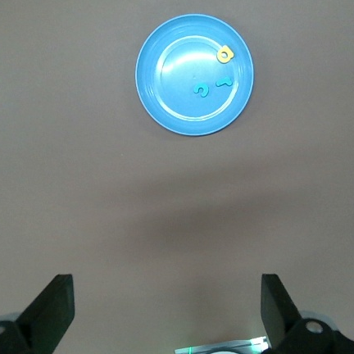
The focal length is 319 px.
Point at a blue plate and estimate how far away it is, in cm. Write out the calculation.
Pixel: (178, 84)
Opposite edges: (194, 14), (194, 135)
Apparent size = 135 - 14 = 121 px
Actual size: about 19.8 cm
Distance = focal length * actual size / apparent size = 319 * 19.8 / 121 = 52.2 cm
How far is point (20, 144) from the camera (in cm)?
58.3
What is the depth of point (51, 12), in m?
0.537
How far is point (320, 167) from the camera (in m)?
0.580
